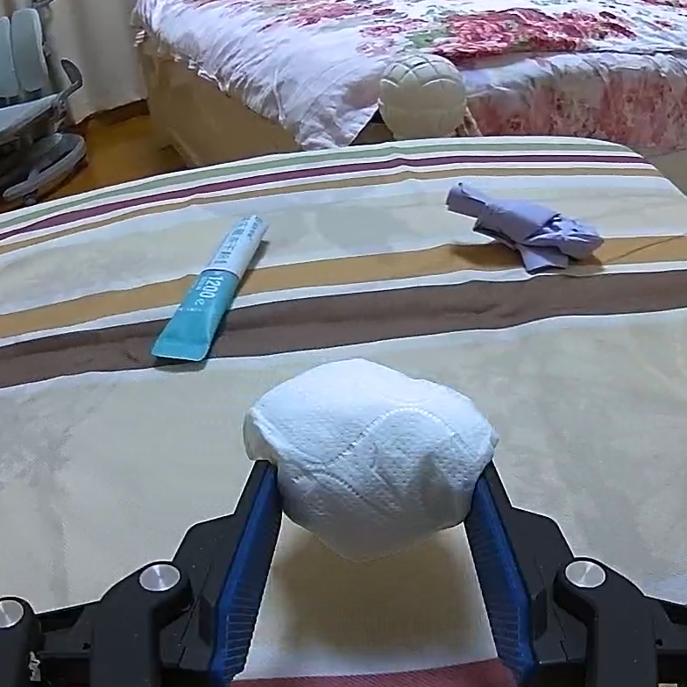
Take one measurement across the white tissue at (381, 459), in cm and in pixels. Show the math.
Physical size ≈ 4.6 cm
Edges: (322, 365), (429, 533)
Apparent size = √((429 − 322)² + (533 − 365)²) = 199 px
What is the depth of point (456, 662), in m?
0.12
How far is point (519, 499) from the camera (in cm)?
15.4
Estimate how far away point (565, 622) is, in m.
0.07
